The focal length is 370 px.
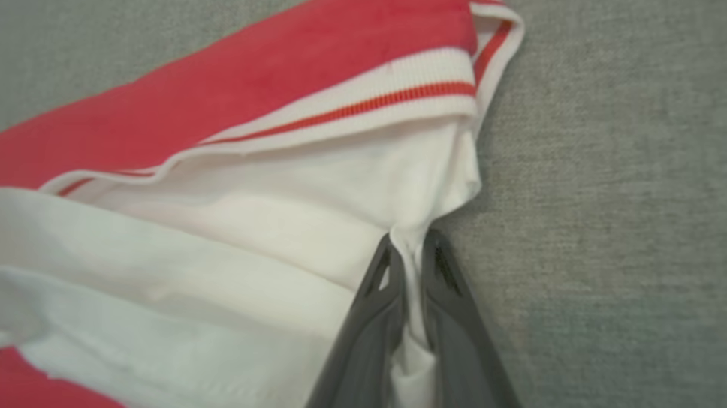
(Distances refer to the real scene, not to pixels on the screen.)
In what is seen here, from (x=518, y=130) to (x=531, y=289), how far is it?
0.133 feet

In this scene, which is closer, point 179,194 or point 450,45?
point 450,45

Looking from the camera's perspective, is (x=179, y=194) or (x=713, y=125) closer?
(x=713, y=125)

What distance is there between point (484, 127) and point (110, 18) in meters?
0.177

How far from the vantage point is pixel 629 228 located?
0.262ft

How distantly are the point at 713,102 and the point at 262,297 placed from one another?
0.401ft

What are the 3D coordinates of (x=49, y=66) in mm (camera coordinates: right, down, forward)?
(-150, -66, 187)

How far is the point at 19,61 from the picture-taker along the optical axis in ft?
0.661

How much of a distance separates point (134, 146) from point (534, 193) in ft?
0.418

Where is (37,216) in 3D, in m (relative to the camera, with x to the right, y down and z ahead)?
(-0.103, 0.004, 0.124)

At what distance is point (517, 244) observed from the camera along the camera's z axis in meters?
0.088

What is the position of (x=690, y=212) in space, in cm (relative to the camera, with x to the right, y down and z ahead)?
(7.3, 0.2, 7.6)

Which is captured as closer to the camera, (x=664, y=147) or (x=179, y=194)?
(x=664, y=147)

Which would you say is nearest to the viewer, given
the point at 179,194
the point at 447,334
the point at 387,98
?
the point at 447,334

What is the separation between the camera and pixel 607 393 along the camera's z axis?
7.5 centimetres

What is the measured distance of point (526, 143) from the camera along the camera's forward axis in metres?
0.092

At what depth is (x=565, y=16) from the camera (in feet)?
0.317

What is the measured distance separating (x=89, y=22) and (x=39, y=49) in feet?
0.126

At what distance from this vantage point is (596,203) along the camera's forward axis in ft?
0.274

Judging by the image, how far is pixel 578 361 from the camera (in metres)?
0.079

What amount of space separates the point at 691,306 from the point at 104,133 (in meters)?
0.184

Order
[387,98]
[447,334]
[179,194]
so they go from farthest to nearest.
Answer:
[179,194]
[387,98]
[447,334]

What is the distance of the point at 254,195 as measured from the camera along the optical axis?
0.363 feet
